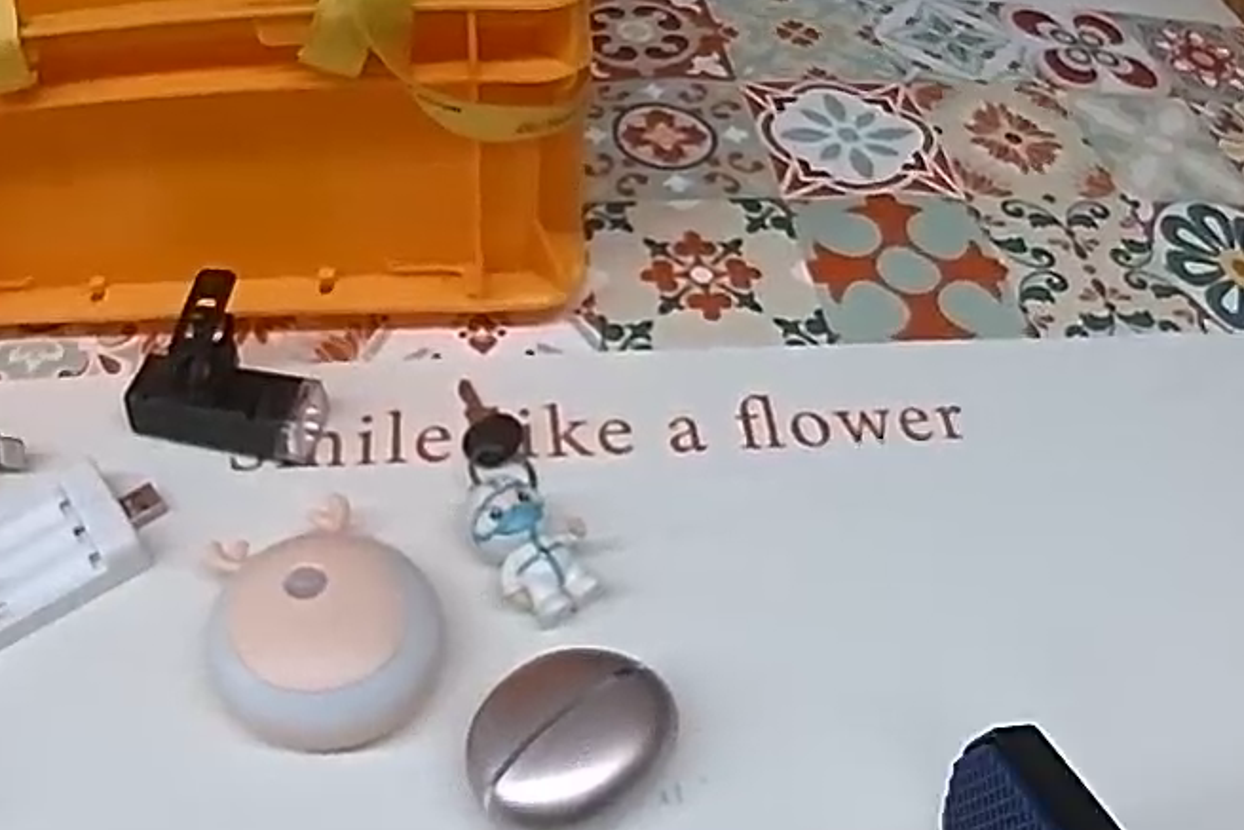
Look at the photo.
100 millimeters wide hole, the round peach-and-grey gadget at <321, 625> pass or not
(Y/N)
Y
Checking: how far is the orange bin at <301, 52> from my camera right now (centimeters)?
Roughly 37.7 centimeters.
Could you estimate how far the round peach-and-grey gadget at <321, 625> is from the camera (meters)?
The round peach-and-grey gadget at <321, 625> sits about 0.336 meters away.
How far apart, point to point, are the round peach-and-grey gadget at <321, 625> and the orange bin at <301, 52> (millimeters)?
Estimated: 187 millimeters.
